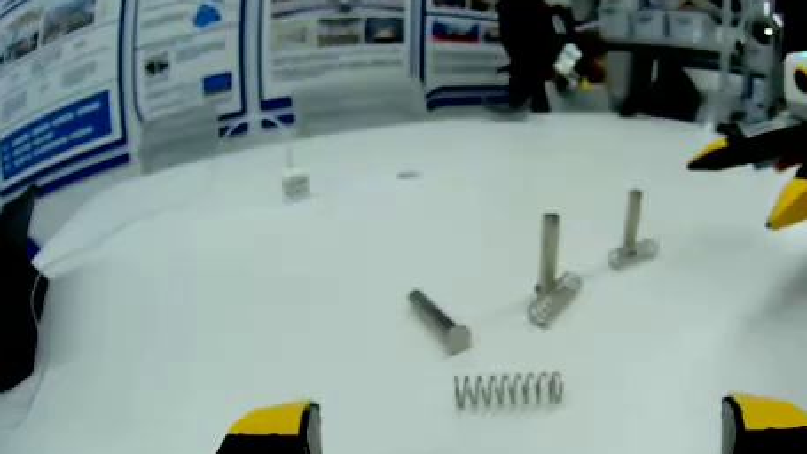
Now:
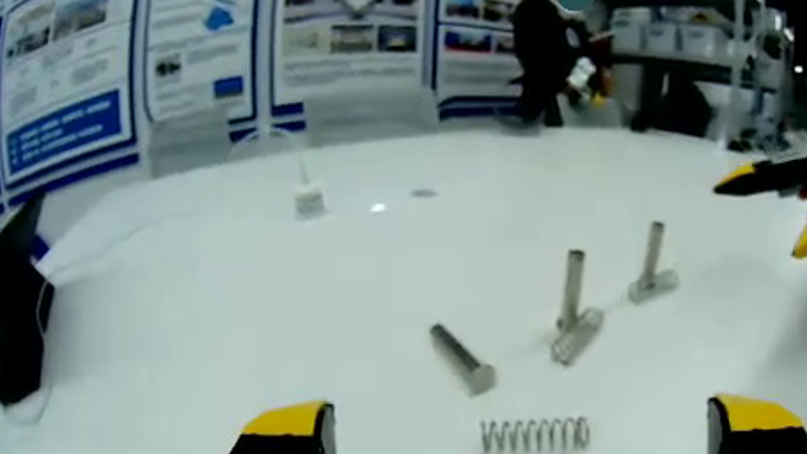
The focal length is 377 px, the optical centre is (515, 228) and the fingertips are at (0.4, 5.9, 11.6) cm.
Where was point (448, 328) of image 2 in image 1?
[425, 294]
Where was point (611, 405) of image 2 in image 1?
[588, 363]
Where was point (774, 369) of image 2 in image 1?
[755, 336]
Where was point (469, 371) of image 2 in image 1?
[444, 332]
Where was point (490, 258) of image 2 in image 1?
[470, 230]
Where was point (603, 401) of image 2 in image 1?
[581, 360]
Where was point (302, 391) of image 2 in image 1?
[284, 372]
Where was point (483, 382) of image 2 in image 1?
[459, 343]
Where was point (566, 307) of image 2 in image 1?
[544, 272]
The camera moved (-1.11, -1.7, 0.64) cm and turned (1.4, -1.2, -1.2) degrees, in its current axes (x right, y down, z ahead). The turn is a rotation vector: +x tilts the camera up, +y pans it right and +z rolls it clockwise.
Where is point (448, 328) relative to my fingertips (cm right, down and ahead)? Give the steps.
Same point in image 1: (425, 294)
Lens distortion: small
Corrected for the turn = (425, 294) rotated by (-1.4, 1.2, 1.2) degrees = (431, 301)
Shift in y = 301 - 328 = -27 px
Pixels from centre = 301 - 228 = 73 px
Depth = (focal length * move down - pixels from centre * move ahead) / shift = (377 * (-1.7) - 73 * 0.64) / (-27) = (-640.9 - 46.72) / (-27) = -687.62 / (-27) = 25.5 cm
Right of the camera ≈ -4.7 cm
Down from the camera ≈ 7.0 cm
Offset = (right, down, depth) - fingertips = (-4.7, 7.0, 25.5) - (0.4, 5.9, 11.6) = (-5.1, 1.1, 13.9) cm
Is that point where the fingertips would close? no
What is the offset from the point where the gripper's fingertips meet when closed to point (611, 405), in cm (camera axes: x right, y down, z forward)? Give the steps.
Same point in image 1: (588, 363)
Lens distortion: too large to triangulate
Estimated depth ≈ 18.9 cm
Right of the camera ≈ 5.3 cm
Down from the camera ≈ 9.8 cm
Offset = (right, down, depth) - fingertips = (5.3, 9.8, 18.9) - (0.4, 5.9, 11.6) = (4.9, 3.9, 7.3) cm
Is that point where the fingertips would close? no
